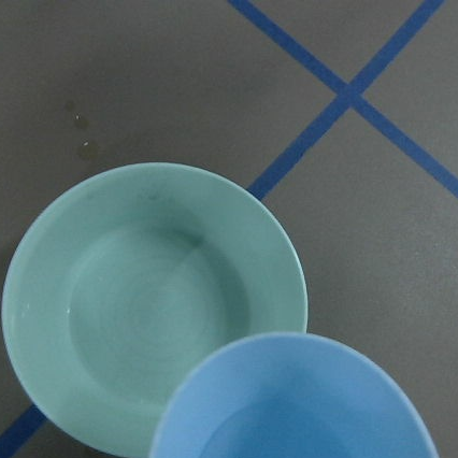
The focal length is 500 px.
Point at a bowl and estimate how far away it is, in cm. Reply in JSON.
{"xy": [156, 263], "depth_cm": 24.2}
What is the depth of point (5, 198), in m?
0.24
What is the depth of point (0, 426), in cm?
21.9
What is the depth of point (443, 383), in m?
0.26
